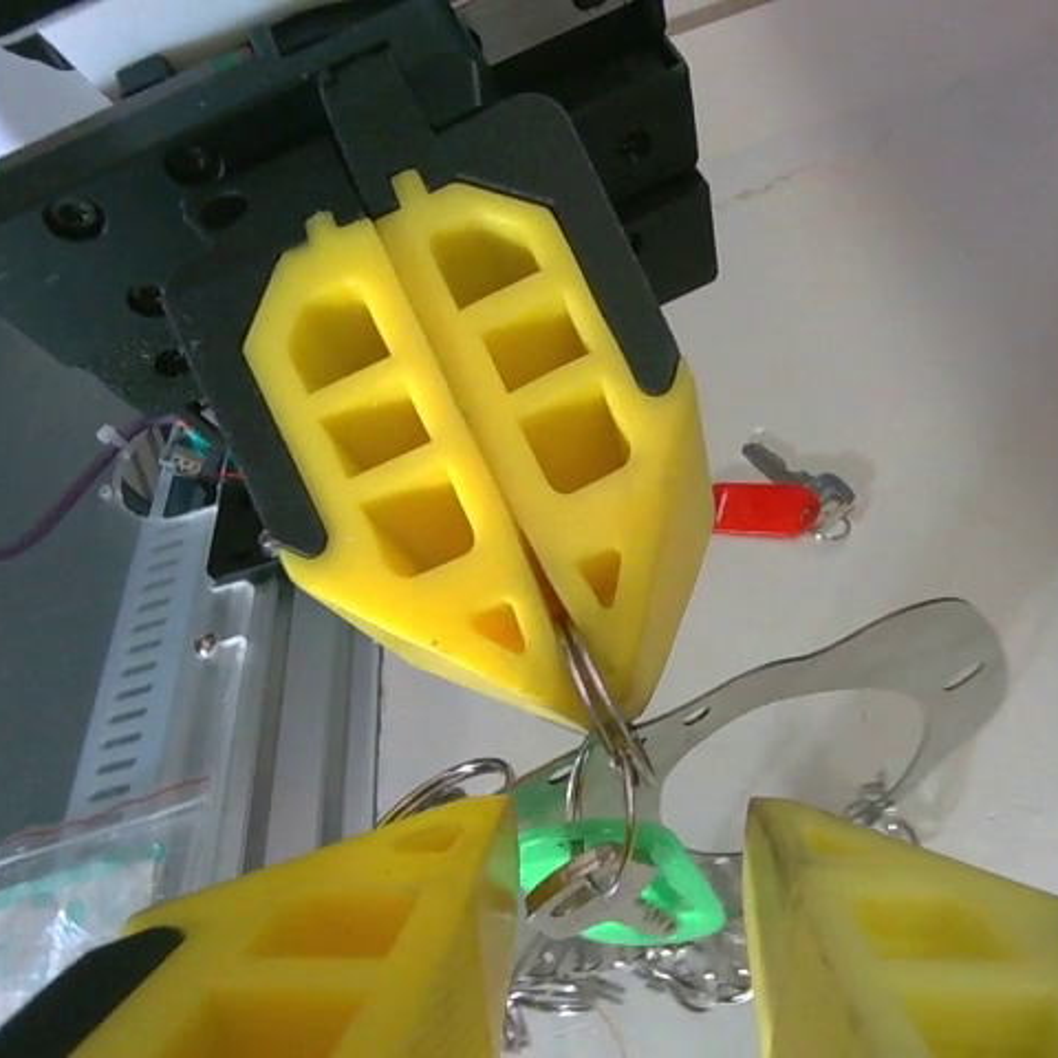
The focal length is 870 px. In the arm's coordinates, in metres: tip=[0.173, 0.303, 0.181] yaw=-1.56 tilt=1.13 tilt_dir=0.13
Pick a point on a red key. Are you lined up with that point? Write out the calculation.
Red key: at (770, 508)
Going straight down, the gripper lands at: (785, 1037)
Error right in the picture ~ 0.014 m
Error up in the picture ~ 0.169 m
Picture right, in the arm's axes = (cos(yaw), sin(yaw)) = (cos(-1.56), sin(-1.56)) = (0.011, -1.000)
Picture up, in the arm's axes = (-sin(yaw), cos(yaw)) = (1.000, 0.011)
Move = error right * picture right + error up * picture up = 0.014 * (0.011, -1.000) + 0.169 * (1.000, 0.011) = (0.169, -0.012) m
Target = tip + move = (0.173, 0.303) + (0.169, -0.012) = (0.342, 0.291) m
Distance to move = sqrt(0.169**2 + (-0.012)**2) = 0.169 m
Lined up (within 0.02 m)? 0.169 >= 0.02, so no
